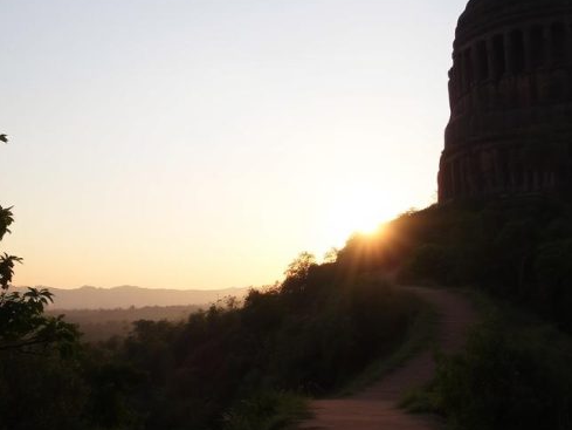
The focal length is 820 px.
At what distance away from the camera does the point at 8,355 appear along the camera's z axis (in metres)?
15.7

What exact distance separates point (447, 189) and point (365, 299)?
22351 millimetres

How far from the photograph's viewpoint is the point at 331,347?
20077 millimetres

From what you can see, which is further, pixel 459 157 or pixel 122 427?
pixel 459 157

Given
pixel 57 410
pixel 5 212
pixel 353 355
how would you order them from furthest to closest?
pixel 353 355
pixel 57 410
pixel 5 212

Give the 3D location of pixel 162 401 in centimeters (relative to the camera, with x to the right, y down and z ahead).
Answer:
(-369, 558, 2478)

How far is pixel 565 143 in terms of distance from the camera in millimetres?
36860

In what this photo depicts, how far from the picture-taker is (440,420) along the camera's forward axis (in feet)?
37.2

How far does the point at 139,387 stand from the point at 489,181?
21.4 m

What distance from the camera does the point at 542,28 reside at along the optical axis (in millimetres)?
39474

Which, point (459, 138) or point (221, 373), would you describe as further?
point (459, 138)

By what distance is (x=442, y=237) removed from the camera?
35.2 m

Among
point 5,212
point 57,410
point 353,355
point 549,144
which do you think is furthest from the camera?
point 549,144

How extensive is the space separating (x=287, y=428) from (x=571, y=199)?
2668cm

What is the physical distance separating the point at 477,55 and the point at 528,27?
3118 mm

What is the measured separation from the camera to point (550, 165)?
3656 centimetres

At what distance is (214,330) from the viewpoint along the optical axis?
31.8 metres

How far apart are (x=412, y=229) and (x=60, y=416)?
25.1m

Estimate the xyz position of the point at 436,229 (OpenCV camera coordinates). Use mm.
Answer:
(6860, 639, 36780)

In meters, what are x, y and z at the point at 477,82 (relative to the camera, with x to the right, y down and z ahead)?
(9.87, -6.79, 41.52)

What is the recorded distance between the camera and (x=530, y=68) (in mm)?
39293

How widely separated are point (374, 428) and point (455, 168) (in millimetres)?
32459

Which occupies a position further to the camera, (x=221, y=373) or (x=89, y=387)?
(x=221, y=373)
